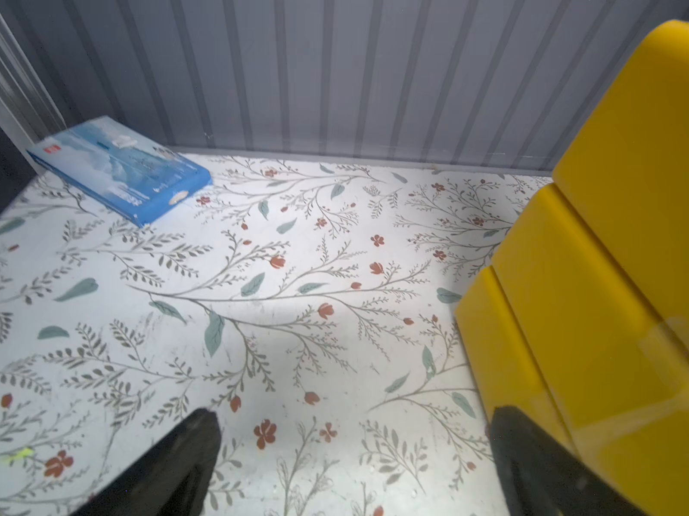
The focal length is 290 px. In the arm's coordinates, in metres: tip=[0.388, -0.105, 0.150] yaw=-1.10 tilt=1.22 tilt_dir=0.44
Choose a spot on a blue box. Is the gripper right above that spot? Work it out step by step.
Blue box: pixel (126, 179)
Where the gripper would land: (331, 483)
Error right in the image ≈ -0.245 m
Error up in the image ≈ 0.256 m
Image right, in the arm's axes = (cos(yaw), sin(yaw)) = (cos(-1.10), sin(-1.10)) = (0.454, -0.891)
Image up, in the arm's axes = (-sin(yaw), cos(yaw)) = (0.891, 0.454)
Move = error right × image right + error up × image up = -0.245 × (0.454, -0.891) + 0.256 × (0.891, 0.454) = (0.117, 0.335) m
Target = tip + move = (0.388, -0.105) + (0.117, 0.335) = (0.505, 0.230) m
Length of the move = √(0.117² + 0.335²) = 0.355 m
Lined up (within 0.02 m)? 0.355 ≥ 0.02, so no
